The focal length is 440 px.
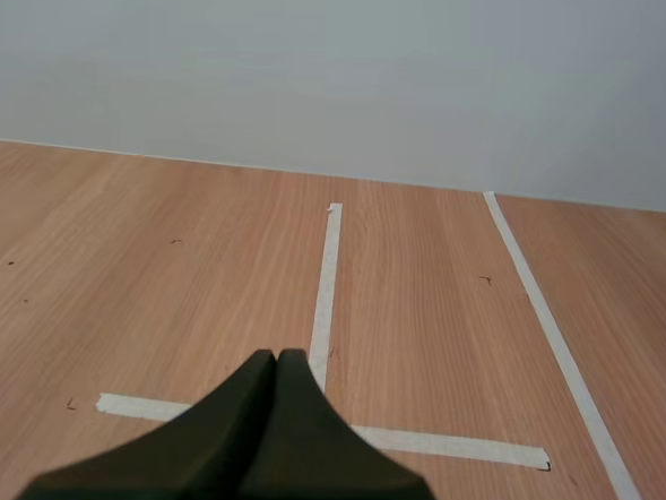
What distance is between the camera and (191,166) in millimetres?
467

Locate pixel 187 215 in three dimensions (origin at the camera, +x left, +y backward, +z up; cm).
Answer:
(13.0, -39.1, 3.1)

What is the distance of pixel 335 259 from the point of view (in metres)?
0.359

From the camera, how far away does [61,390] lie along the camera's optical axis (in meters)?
0.239

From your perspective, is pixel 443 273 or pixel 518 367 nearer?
pixel 518 367

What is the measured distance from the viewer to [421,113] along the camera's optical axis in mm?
433

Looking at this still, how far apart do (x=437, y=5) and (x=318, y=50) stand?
0.110 metres

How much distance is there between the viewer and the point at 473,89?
415 mm

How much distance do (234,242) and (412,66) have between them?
23.0cm

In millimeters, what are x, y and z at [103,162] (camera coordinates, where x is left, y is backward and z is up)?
(242, -458, 93)

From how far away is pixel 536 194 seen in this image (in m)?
0.477

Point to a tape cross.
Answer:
(370,437)

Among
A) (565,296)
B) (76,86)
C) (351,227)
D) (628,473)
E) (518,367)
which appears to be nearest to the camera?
(628,473)

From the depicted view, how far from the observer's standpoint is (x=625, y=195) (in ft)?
1.543

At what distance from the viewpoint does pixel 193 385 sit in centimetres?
25.0

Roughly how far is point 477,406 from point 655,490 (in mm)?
93

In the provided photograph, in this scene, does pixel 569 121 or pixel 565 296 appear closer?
pixel 565 296

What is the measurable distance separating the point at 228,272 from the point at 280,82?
8.01 inches
